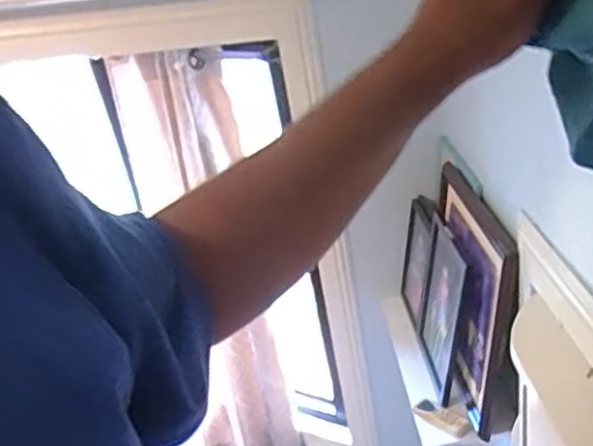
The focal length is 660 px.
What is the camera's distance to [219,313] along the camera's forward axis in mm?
449

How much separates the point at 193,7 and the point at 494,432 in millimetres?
1104

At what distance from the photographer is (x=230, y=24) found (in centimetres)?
157.3

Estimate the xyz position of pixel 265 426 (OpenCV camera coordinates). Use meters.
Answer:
(-0.094, 0.647, 2.092)

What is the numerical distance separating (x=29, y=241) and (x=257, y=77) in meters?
1.494

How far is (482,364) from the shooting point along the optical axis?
125.9cm

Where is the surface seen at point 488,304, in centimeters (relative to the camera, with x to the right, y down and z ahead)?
(37.0, 15.3, 122.5)

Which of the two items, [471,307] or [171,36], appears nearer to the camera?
[471,307]

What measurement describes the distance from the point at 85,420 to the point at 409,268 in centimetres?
157.9

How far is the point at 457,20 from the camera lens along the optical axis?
15.99 inches

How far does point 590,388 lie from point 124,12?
1.312 metres

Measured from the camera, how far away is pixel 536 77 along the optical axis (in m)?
1.226

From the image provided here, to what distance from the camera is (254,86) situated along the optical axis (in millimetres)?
1745

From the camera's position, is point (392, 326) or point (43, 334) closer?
point (43, 334)

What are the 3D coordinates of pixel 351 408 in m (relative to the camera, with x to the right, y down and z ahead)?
(0.178, 0.597, 2.082)

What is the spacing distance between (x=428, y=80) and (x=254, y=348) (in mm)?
1634

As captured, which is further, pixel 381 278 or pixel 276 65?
pixel 381 278

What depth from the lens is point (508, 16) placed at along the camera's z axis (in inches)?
15.07

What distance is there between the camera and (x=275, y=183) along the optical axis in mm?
453

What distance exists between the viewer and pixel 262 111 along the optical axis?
178.3 centimetres

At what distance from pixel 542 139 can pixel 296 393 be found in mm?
1311

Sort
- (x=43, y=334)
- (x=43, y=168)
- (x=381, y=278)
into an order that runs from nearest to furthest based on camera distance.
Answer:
1. (x=43, y=334)
2. (x=43, y=168)
3. (x=381, y=278)

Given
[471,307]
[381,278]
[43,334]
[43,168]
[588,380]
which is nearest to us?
[43,334]
